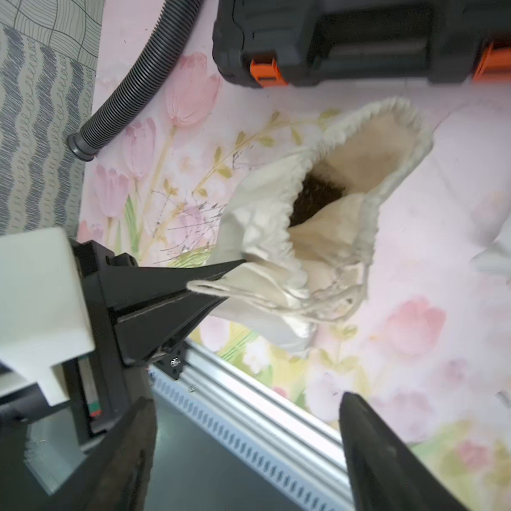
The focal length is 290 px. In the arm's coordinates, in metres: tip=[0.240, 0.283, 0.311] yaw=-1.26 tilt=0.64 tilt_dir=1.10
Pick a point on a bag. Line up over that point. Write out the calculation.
Bag: pixel (296, 291)
Where the gripper would land: (359, 286)
Error right in the picture ≈ 0.002 m
Error up in the picture ≈ 0.031 m
Picture right, in the arm's axes = (cos(yaw), sin(yaw)) = (cos(-1.26), sin(-1.26)) = (0.306, -0.952)
Picture up, in the arm's axes = (-sin(yaw), cos(yaw)) = (0.952, 0.306)
Move = error right × picture right + error up × picture up = 0.002 × (0.306, -0.952) + 0.031 × (0.952, 0.306) = (0.030, 0.008) m
Goal = tip + move = (0.240, 0.283) + (0.030, 0.008) = (0.270, 0.291) m
Distance to move = √(0.030² + 0.008²) = 0.031 m
Lined up to begin with (within 0.02 m)? 0.031 ≥ 0.02, so no
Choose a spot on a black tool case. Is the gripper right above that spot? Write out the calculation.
Black tool case: pixel (307, 41)
Where the gripper would land: (359, 286)
Error right in the picture ≈ -0.045 m
Error up in the picture ≈ 0.246 m
Picture right, in the arm's axes = (cos(yaw), sin(yaw)) = (cos(-1.26), sin(-1.26)) = (0.306, -0.952)
Picture up, in the arm's axes = (-sin(yaw), cos(yaw)) = (0.952, 0.306)
Move = error right × picture right + error up × picture up = -0.045 × (0.306, -0.952) + 0.246 × (0.952, 0.306) = (0.220, 0.118) m
Goal = tip + move = (0.240, 0.283) + (0.220, 0.118) = (0.460, 0.401) m
Distance to move = √(0.220² + 0.118²) = 0.250 m
Lined up (within 0.02 m)? 0.250 ≥ 0.02, so no
